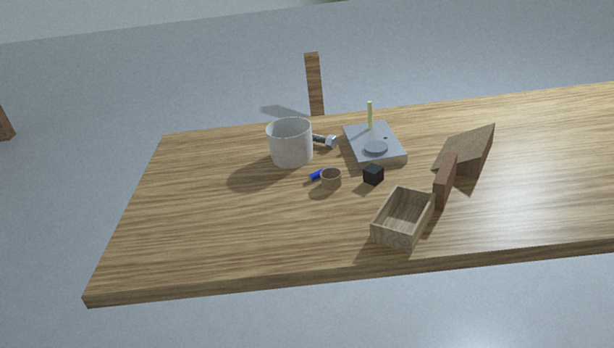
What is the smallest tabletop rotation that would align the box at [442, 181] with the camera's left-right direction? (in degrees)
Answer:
63 deg.
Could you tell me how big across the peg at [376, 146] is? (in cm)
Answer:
5 centimeters.
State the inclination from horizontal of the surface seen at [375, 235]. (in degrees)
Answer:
90 deg.
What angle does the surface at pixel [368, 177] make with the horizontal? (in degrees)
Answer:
90 deg.
